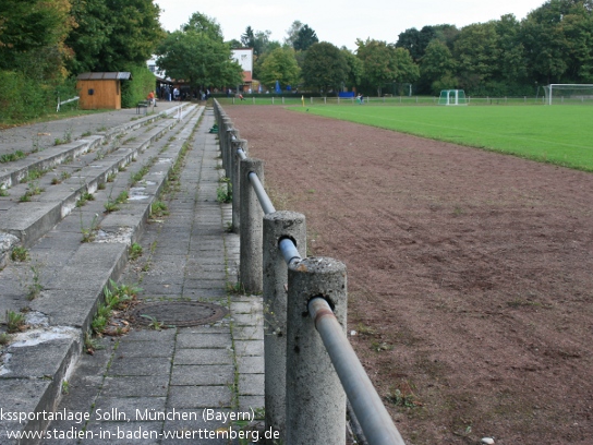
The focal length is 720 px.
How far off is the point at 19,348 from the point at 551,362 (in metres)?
3.19

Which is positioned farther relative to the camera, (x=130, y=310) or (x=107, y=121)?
(x=107, y=121)

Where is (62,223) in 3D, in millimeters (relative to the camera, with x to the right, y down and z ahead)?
(-2401, 6, 7392)

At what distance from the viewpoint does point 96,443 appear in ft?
10.6

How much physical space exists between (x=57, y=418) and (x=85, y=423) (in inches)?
5.8

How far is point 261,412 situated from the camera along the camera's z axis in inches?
141

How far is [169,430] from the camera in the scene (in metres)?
3.38

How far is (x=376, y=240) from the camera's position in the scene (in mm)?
8221

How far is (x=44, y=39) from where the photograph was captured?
20.5m

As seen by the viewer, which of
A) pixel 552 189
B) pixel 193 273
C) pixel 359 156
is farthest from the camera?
pixel 359 156

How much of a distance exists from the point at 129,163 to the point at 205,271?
24.0 feet

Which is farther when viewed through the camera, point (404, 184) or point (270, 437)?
point (404, 184)

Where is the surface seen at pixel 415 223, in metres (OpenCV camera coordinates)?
(1.53, 0.01, 9.20)

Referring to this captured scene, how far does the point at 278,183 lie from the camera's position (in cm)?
1325

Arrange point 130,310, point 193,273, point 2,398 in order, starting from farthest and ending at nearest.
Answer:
1. point 193,273
2. point 130,310
3. point 2,398

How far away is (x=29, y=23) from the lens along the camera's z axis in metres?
19.9

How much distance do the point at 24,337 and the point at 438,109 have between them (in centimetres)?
5598

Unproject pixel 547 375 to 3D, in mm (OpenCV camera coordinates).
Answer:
(1530, 933, 4363)

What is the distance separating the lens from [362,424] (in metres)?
1.66

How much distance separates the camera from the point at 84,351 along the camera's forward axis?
4.29m

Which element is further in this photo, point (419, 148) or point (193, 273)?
point (419, 148)

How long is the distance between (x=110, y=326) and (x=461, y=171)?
11261 mm

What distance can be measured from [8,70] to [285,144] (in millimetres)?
8671
